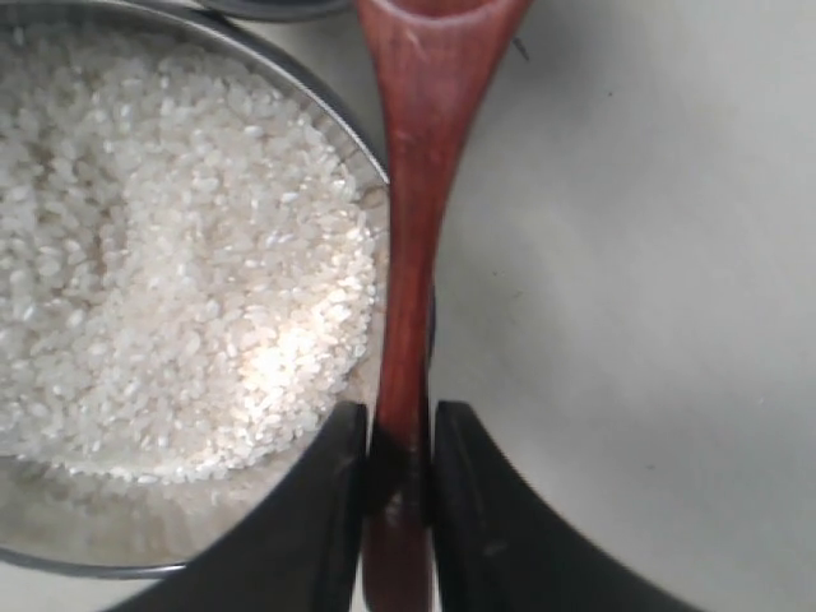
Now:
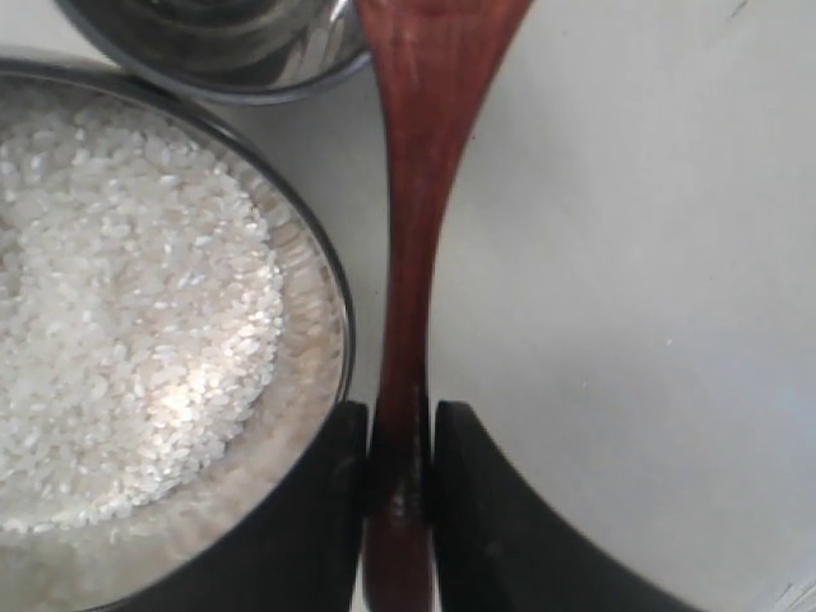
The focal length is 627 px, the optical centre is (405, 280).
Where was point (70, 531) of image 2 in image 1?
[171, 486]
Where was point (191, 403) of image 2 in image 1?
[282, 368]
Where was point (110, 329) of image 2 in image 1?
[202, 284]
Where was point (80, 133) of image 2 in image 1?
[165, 80]
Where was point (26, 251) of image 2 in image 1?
[129, 205]
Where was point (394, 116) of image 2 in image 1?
moved
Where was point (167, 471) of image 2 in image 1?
[259, 436]
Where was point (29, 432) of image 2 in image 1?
[130, 382]
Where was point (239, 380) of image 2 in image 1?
[330, 349]
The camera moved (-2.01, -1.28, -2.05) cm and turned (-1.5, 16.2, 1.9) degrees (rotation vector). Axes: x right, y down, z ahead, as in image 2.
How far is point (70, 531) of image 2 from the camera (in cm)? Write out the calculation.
In image 1: (171, 486)
Lens distortion: small
Without the rotation = (171, 486) rotated by (1.5, -16.2, -1.9) degrees = (-50, 512)
Parallax in x = -50 - 70 = -120 px
Pixels from centre = -50 - 405 = -455 px
Depth = (focal length × move right - pixels from centre × move ahead) / parallax = (627 × (-2.01) - (-455) × (-2.05)) / (-120) = (-1260.27 - 932.75) / (-120) = -2193.02 / (-120) = 18.3 cm
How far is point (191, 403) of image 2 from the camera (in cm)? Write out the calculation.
In image 1: (282, 368)
Lens distortion: small
Without the rotation = (282, 368) rotated by (1.5, -16.2, -1.9) degrees = (85, 367)
Parallax in x = 85 - 191 = -106 px
Pixels from centre = 85 - 405 = -320 px
Depth = (focal length × move right - pixels from centre × move ahead) / parallax = (627 × (-2.01) - (-320) × (-2.05)) / (-106) = (-1260.27 - 656) / (-106) = -1916.27 / (-106) = 18.1 cm
